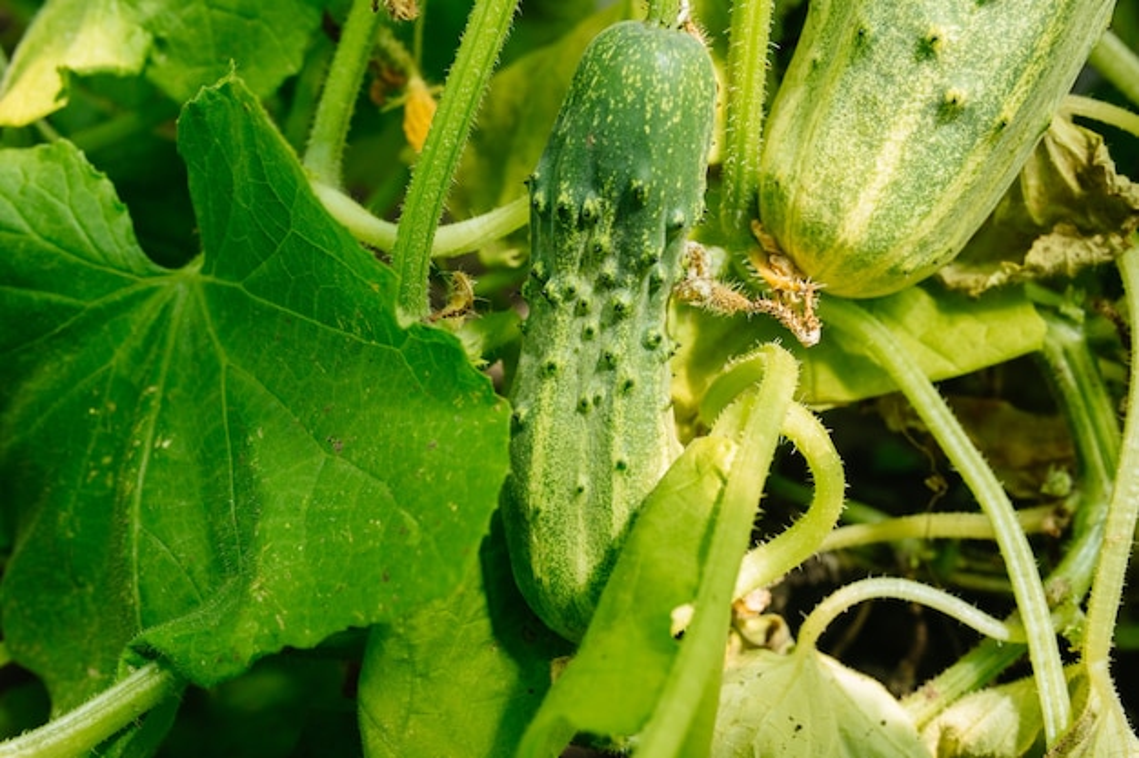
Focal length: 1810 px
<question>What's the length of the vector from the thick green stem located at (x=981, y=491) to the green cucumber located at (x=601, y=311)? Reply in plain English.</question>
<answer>86 millimetres</answer>
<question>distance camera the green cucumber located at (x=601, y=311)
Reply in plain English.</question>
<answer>About 319 millimetres.</answer>
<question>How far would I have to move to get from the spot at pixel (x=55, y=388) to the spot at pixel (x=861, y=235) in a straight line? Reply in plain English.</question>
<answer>Straight line: 162 millimetres.</answer>
